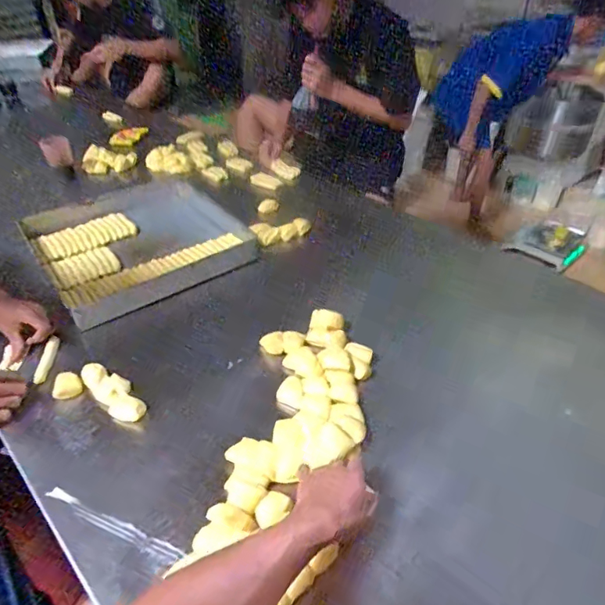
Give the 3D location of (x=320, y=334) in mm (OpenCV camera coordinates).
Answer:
(33, 57, 844)

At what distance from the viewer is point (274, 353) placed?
84.9 cm

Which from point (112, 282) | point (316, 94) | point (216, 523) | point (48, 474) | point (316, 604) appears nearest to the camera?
point (316, 604)

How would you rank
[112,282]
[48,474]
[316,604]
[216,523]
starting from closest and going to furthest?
[316,604], [216,523], [48,474], [112,282]

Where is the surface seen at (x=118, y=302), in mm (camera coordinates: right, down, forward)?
(-343, 1, 873)

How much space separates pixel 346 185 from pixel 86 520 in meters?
1.201

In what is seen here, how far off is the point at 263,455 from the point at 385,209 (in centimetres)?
107.4

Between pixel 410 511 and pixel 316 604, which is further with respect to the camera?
pixel 410 511

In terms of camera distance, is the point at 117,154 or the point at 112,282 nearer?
the point at 112,282

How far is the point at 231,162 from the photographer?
1.492 meters

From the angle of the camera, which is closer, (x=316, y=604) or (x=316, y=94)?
(x=316, y=604)

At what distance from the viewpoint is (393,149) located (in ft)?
4.995

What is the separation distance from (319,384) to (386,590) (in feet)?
0.983

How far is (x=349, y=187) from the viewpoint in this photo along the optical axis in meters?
1.520

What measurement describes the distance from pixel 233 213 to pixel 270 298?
411 millimetres

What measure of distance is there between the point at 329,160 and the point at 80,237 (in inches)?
30.74

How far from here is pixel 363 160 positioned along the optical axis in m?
1.510

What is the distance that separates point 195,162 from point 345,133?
0.483 m

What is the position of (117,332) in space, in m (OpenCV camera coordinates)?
(-0.348, 0.057, 0.881)

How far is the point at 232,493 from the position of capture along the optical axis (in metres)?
0.622

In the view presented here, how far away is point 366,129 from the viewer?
58.13 inches

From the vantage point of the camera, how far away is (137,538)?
59.3cm

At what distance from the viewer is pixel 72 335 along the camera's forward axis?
836mm
